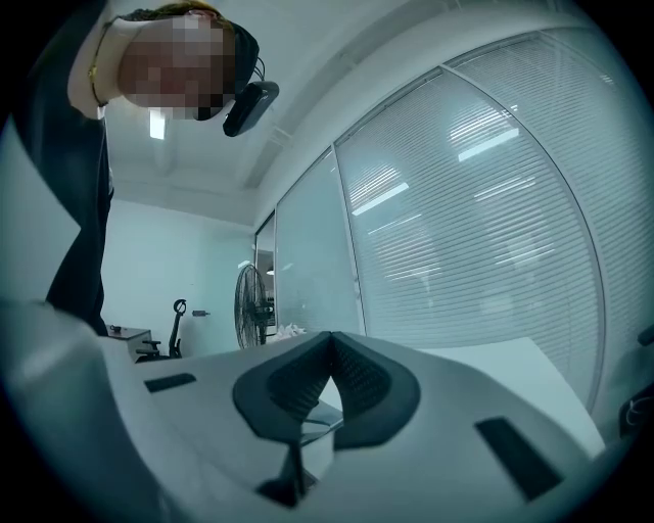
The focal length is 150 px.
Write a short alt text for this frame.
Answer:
Fisheye view over a pale gripper with dark textured fingers in an office, with a person leaning in at the upper left.
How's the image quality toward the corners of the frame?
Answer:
Dark, with heavy fisheye vignetting
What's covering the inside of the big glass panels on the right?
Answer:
Horizontal slatted blinds
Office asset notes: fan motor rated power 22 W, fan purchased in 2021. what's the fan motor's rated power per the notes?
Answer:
The fan motor is rated at 22 W.
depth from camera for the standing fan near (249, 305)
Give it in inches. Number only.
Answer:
45.6
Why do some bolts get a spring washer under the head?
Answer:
It is meant to keep tension on the joint so the bolt is less likely to work loose.
